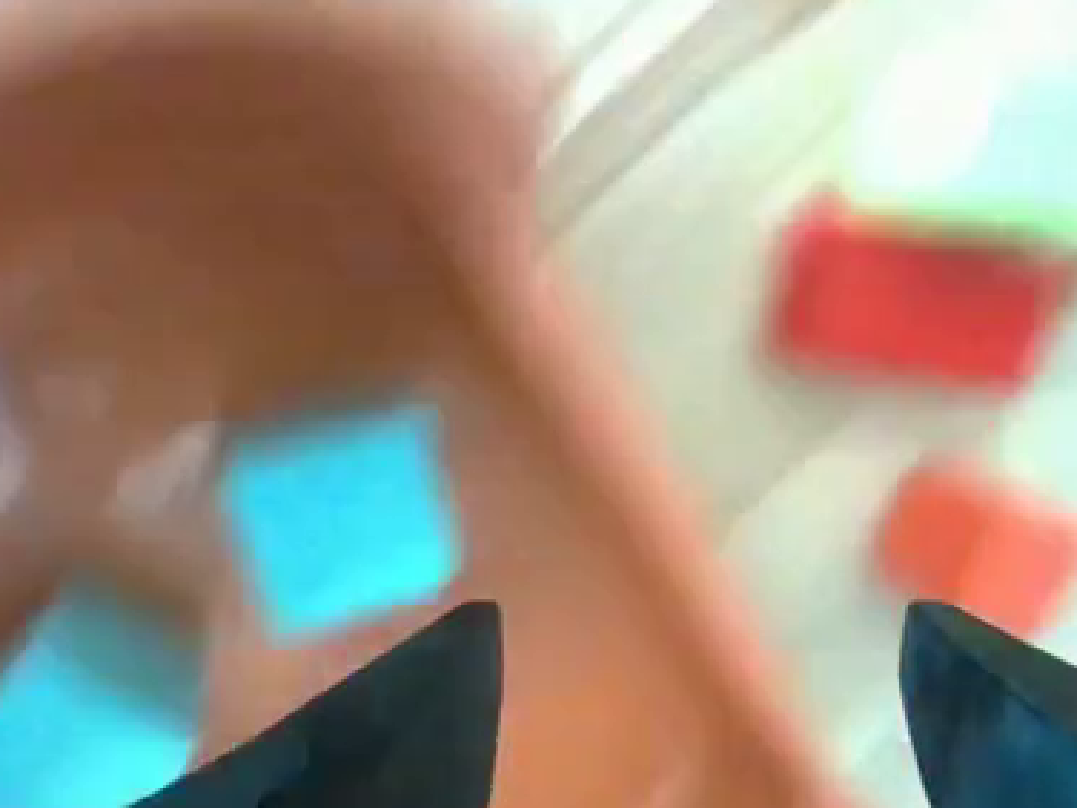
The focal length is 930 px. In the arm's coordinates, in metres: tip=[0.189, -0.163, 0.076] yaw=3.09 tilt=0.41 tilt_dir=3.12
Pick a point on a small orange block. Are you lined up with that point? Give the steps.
Small orange block: at (986, 545)
Going straight down, the gripper lands at: (501, 444)
Error right in the image ≈ 0.104 m
Error up in the image ≈ -0.029 m
Image right, in the arm's axes = (cos(yaw), sin(yaw)) = (cos(3.09), sin(3.09)) = (-0.999, 0.052)
Image up, in the arm's axes = (-sin(yaw), cos(yaw)) = (-0.052, -0.999)
Move = error right × image right + error up × image up = 0.104 × (-0.999, 0.052) + (-0.029) × (-0.052, -0.999) = (-0.102, 0.034) m
New position = tip + move = (0.189, -0.163) + (-0.102, 0.034) = (0.087, -0.129) m
Distance to move = √((-0.102)² + 0.034²) = 0.108 m
Lined up (within 0.02 m)? 0.108 ≥ 0.02, so no
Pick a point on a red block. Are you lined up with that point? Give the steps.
Red block: at (915, 293)
Going straight down, the gripper lands at: (501, 444)
Error right in the image ≈ 0.087 m
Error up in the image ≈ 0.028 m
Image right, in the arm's axes = (cos(yaw), sin(yaw)) = (cos(3.09), sin(3.09)) = (-0.999, 0.052)
Image up, in the arm's axes = (-sin(yaw), cos(yaw)) = (-0.052, -0.999)
Move = error right × image right + error up × image up = 0.087 × (-0.999, 0.052) + 0.028 × (-0.052, -0.999) = (-0.088, -0.023) m
New position = tip + move = (0.189, -0.163) + (-0.088, -0.023) = (0.101, -0.186) m
Distance to move = √((-0.088)² + (-0.023)²) = 0.091 m
Lined up (within 0.02 m)? 0.091 ≥ 0.02, so no
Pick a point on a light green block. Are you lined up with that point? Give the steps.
Light green block: at (1052, 164)
Going straight down, the gripper lands at: (501, 444)
Error right in the image ≈ 0.103 m
Error up in the image ≈ 0.053 m
Image right, in the arm's axes = (cos(yaw), sin(yaw)) = (cos(3.09), sin(3.09)) = (-0.999, 0.052)
Image up, in the arm's axes = (-sin(yaw), cos(yaw)) = (-0.052, -0.999)
Move = error right × image right + error up × image up = 0.103 × (-0.999, 0.052) + 0.053 × (-0.052, -0.999) = (-0.106, -0.048) m
New position = tip + move = (0.189, -0.163) + (-0.106, -0.048) = (0.083, -0.211) m
Distance to move = √((-0.106)² + (-0.048)²) = 0.116 m
Lined up (within 0.02 m)? 0.116 ≥ 0.02, so no
